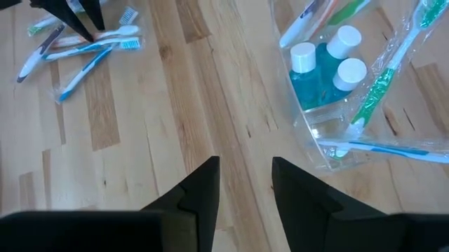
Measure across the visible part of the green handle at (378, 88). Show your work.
Real size ≈ 5.0 cm
Edge pixels: (362, 117), (391, 68)
Size in pixels = sqrt((391 - 362)^2 + (117 - 68)^2) = 57 px
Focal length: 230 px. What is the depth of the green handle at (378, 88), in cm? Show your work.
Distance from the camera = focal length * real size / size in pixels = 230 * 5.0 / 57 = 20.2 cm
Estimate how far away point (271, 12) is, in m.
0.324
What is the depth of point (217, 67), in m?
0.323
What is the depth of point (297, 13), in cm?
31.6
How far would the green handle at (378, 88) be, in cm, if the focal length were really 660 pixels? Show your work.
Distance from the camera = focal length * real size / size in pixels = 660 * 5.0 / 57 = 57.9 cm
